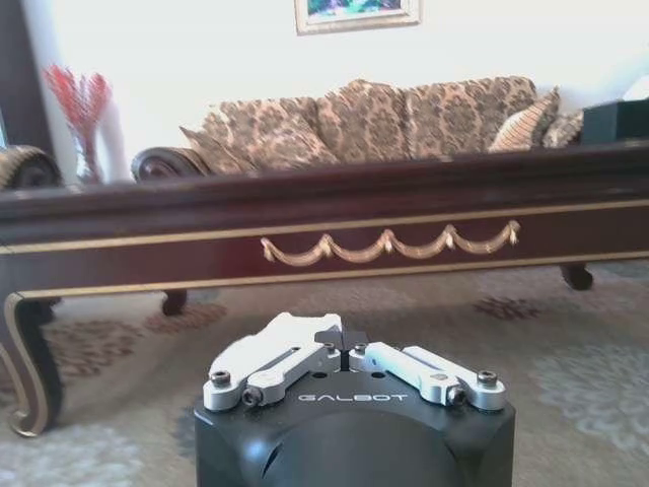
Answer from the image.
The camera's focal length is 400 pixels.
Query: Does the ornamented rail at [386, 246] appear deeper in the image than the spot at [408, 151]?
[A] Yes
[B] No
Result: [B] No
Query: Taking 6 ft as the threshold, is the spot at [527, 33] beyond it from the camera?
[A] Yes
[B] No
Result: [A] Yes
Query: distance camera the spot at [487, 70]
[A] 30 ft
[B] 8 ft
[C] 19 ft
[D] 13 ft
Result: [B] 8 ft
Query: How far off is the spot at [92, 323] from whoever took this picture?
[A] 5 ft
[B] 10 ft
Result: [A] 5 ft
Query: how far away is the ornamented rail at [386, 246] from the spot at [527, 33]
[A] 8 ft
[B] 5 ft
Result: [A] 8 ft
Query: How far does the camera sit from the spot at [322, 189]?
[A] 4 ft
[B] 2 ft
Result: [B] 2 ft
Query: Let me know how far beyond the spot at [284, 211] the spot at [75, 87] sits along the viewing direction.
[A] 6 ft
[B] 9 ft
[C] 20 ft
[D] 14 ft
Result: [A] 6 ft
